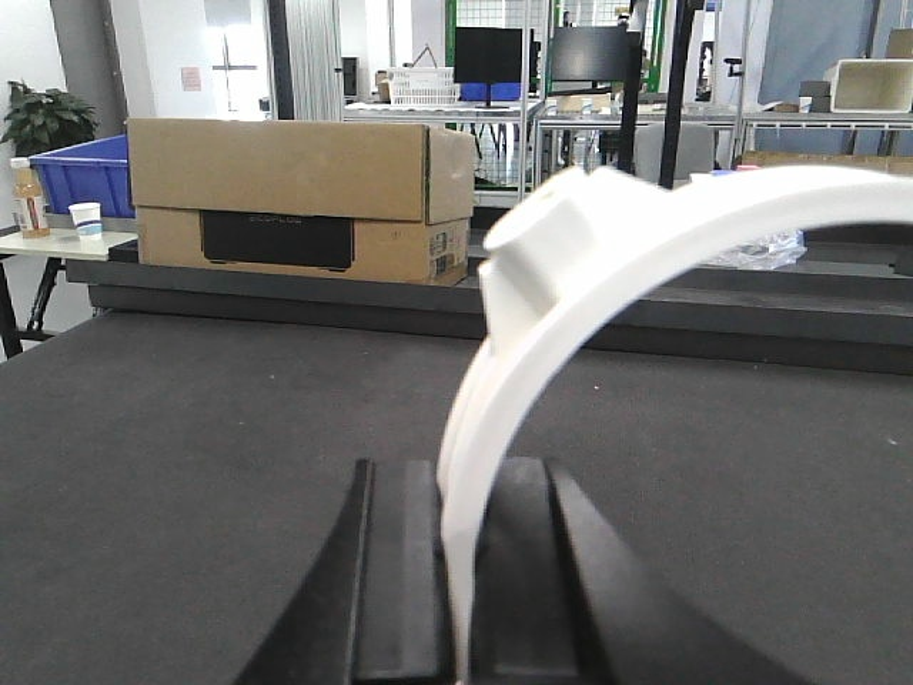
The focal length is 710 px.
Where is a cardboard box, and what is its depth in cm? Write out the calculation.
Pixel: (305, 199)
Edge pixels: (134, 194), (473, 205)
Apparent span = sqrt((473 - 134)^2 + (205 - 194)^2) = 339 px
Actual span: about 50.3 cm
Distance from the camera = focal length * actual span / apparent span = 710 * 50.3 / 339 = 105.3 cm
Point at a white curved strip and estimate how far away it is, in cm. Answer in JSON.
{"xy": [581, 278], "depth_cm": 8.9}
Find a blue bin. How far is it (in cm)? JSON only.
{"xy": [90, 171], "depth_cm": 168.0}
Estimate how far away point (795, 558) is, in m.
0.559
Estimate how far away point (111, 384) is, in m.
0.870
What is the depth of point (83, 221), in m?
1.616
